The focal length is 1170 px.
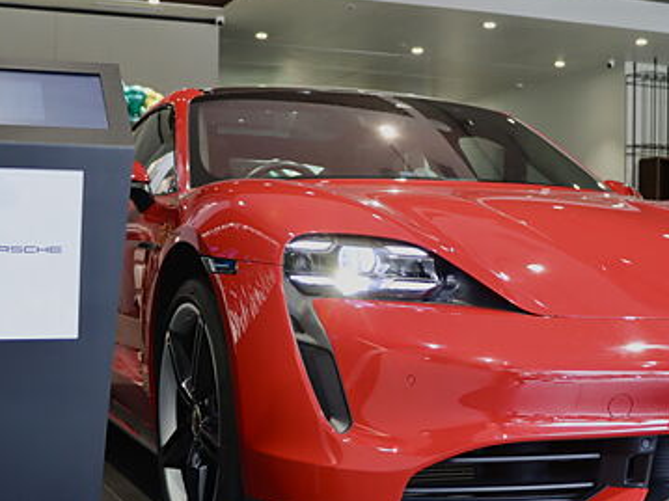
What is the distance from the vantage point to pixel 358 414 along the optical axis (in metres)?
2.13

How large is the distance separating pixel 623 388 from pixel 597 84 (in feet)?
48.7

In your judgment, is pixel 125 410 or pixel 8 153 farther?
pixel 125 410

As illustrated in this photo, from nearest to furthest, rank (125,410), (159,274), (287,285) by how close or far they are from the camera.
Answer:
(287,285)
(159,274)
(125,410)

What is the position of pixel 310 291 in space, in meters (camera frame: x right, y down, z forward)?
(-0.05, 0.08, 2.23)

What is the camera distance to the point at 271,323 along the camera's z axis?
2.26 metres

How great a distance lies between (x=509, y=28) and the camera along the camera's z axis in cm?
1349

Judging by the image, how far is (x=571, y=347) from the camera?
6.96 feet

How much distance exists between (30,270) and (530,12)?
11524mm

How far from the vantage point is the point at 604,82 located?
16187mm

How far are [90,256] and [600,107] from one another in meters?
15.1

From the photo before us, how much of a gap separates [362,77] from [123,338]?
1449cm

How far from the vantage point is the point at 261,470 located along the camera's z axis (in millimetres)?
2269

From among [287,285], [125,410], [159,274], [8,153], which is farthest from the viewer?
[125,410]

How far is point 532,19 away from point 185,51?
12.5ft

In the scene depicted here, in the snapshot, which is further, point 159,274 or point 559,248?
point 159,274

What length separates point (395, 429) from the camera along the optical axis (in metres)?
2.11

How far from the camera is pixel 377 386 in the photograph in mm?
2117

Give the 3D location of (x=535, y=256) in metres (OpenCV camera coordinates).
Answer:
(0.40, 0.01, 2.30)

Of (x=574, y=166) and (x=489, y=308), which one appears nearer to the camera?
(x=489, y=308)

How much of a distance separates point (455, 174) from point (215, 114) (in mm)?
673

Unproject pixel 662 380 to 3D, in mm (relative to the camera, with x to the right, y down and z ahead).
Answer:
(607, 241, 2120)

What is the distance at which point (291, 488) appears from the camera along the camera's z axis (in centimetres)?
220
